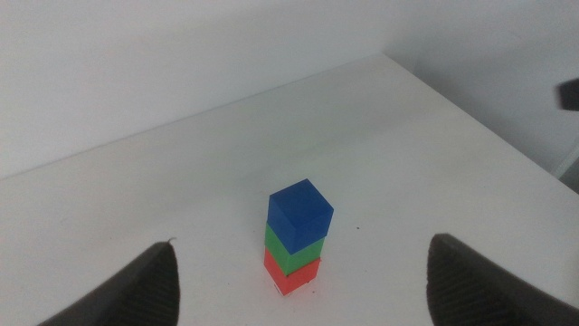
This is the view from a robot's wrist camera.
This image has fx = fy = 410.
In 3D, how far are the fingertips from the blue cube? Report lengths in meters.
0.303 m.

